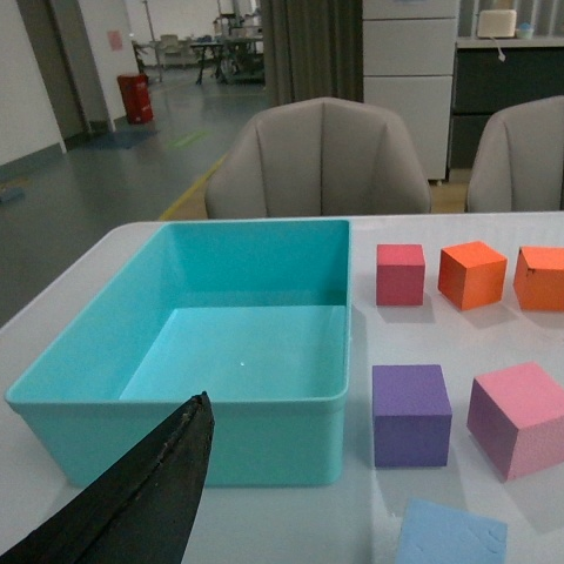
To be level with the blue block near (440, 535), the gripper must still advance 8cm.
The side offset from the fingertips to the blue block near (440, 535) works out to 4cm to the right.
